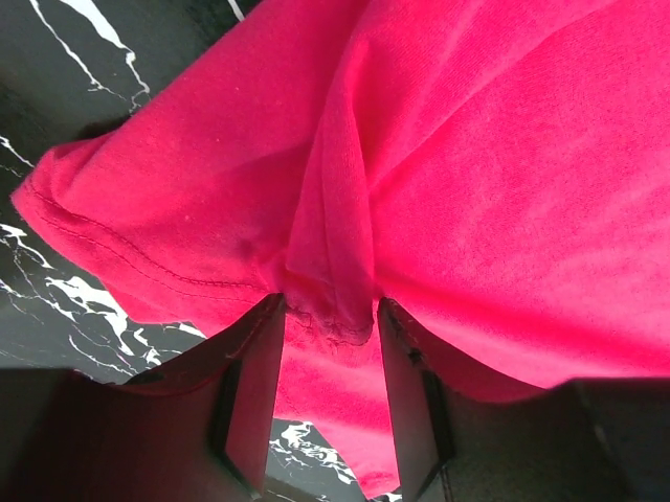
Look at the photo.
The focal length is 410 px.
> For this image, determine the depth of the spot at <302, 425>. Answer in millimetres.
246 mm.
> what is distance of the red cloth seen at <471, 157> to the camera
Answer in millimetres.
126 mm.
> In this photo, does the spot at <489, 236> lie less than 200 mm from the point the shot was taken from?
Yes.
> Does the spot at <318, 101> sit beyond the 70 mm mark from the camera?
Yes.
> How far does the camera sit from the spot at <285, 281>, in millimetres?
147 mm.
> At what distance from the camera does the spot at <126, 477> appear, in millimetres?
43 mm.
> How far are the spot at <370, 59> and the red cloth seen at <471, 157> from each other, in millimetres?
45 mm.
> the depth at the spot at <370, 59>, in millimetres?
103 mm.
